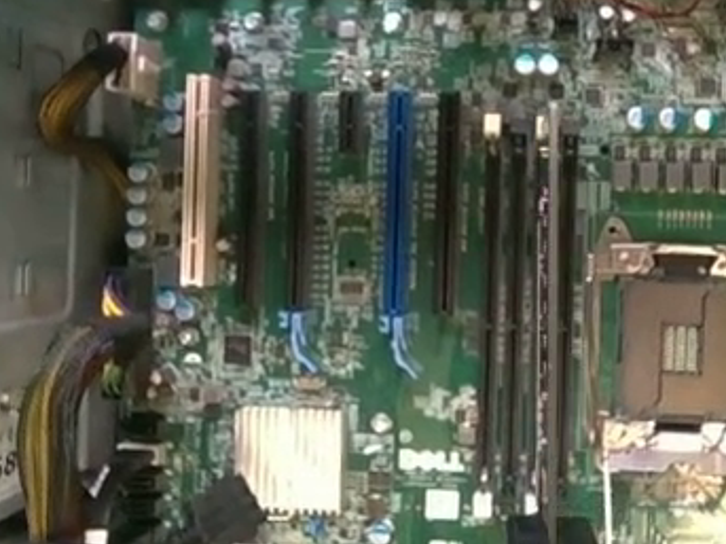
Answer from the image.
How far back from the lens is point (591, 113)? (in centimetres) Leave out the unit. 32.8
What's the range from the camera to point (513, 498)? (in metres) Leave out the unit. 0.338
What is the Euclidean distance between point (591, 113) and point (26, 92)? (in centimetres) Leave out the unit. 21.2
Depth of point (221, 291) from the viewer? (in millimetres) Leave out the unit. 363
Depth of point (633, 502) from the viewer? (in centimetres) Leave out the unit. 33.3
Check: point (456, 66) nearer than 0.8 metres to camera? Yes.
